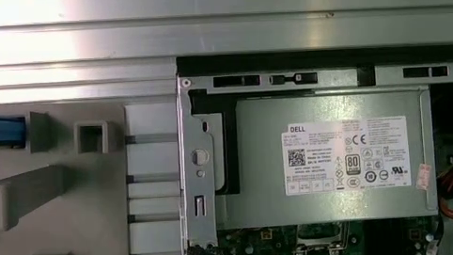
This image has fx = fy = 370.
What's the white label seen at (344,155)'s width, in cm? 4.2 centimetres
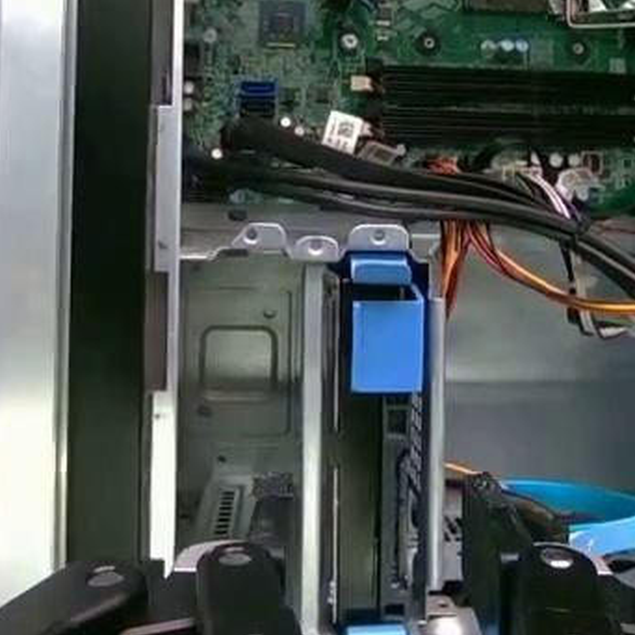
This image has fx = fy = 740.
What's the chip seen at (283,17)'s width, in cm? 2.2 centimetres
